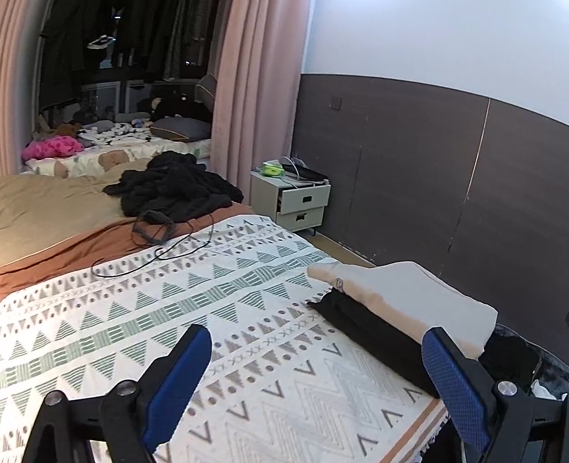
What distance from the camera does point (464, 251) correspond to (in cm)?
126.9

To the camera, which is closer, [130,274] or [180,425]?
[180,425]

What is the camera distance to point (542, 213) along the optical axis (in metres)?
0.915

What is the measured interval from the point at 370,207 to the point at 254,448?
155.5cm

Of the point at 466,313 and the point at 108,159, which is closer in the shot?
the point at 466,313

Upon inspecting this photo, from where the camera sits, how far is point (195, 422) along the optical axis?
38.4cm

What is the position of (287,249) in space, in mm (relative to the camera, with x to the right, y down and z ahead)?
(8, 60, 962)

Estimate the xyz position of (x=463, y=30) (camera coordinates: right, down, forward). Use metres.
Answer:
(0.881, -1.075, 1.009)

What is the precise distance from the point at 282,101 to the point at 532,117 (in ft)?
4.952

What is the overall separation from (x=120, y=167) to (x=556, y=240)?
2101mm

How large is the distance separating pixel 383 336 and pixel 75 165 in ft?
5.379

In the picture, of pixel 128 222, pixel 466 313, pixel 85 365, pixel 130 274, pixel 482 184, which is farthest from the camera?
pixel 482 184

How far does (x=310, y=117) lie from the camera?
6.427 ft

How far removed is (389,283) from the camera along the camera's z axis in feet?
2.002

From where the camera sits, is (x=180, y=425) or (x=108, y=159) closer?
(x=180, y=425)

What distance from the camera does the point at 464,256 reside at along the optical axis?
1276 millimetres

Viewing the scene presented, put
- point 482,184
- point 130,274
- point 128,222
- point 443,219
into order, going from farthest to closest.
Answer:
point 443,219
point 482,184
point 128,222
point 130,274

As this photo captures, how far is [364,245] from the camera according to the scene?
1.792 m

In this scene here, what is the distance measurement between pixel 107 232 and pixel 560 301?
192.8cm

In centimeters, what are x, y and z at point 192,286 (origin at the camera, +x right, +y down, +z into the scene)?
(-24.8, 14.1, 73.5)

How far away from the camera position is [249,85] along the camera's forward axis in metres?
1.541

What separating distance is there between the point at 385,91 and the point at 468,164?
651 millimetres

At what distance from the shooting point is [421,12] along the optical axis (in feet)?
3.795
